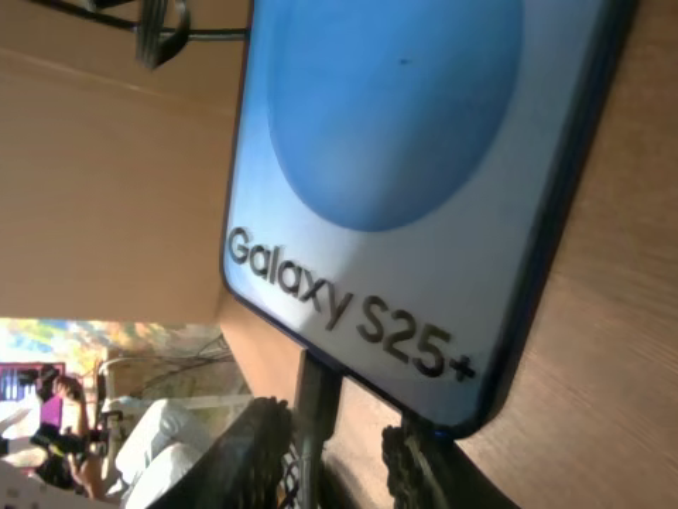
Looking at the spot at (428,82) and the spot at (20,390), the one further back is the spot at (20,390).
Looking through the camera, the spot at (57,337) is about two hundred forty-seven centimetres away.
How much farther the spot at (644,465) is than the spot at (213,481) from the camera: eighteen centimetres.
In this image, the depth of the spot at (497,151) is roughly seven centimetres.
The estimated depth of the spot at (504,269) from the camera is seven centimetres.
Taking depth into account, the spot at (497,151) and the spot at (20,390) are two hundred fifty centimetres apart.
